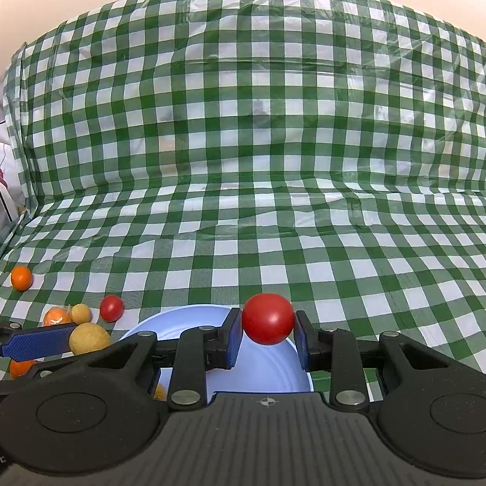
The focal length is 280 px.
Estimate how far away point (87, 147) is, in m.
0.46
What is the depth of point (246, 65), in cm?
44.0
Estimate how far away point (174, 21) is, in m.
0.37
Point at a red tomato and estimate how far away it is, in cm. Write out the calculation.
Pixel: (268, 323)
Edge pixels: (268, 293), (268, 345)
Size in pixels = 345 - 293 = 52 px
Physical size ~ 2.7 cm
Depth = focal length * physical size / size in pixels = 280 * 2.7 / 52 = 14.5 cm
